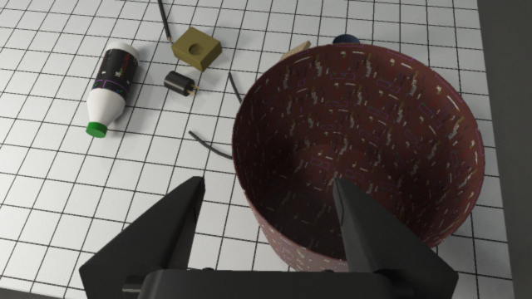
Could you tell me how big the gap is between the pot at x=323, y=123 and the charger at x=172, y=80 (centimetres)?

18.7

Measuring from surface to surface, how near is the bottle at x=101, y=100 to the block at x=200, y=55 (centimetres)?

5.6

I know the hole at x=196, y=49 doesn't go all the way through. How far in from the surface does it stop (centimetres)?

0.8

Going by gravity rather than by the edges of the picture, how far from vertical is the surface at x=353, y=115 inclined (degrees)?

4

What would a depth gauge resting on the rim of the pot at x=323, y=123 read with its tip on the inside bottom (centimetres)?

21.0

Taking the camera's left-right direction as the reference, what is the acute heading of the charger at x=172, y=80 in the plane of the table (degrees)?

29

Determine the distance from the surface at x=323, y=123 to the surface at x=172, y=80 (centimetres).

27.0

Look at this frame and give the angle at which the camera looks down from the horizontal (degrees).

63

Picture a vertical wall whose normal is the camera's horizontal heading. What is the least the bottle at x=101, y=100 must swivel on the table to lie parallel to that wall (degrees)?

84

